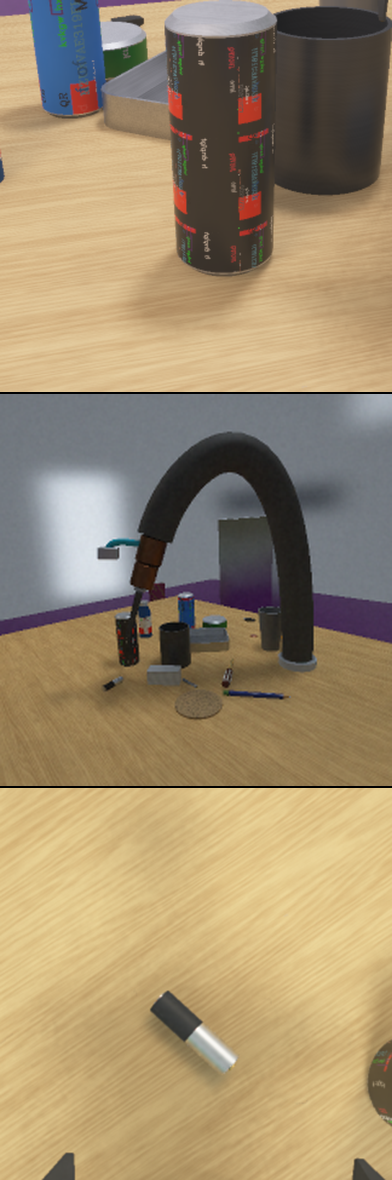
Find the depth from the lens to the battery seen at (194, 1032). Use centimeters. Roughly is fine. around 27 cm
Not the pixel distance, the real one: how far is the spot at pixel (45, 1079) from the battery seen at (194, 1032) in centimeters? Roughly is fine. around 8 cm
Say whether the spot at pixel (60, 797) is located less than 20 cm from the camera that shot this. no
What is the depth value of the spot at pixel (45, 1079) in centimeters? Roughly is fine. around 28 cm
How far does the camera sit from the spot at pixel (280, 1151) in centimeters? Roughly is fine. around 27 cm
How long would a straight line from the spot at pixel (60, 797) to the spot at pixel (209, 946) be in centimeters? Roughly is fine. around 11 cm
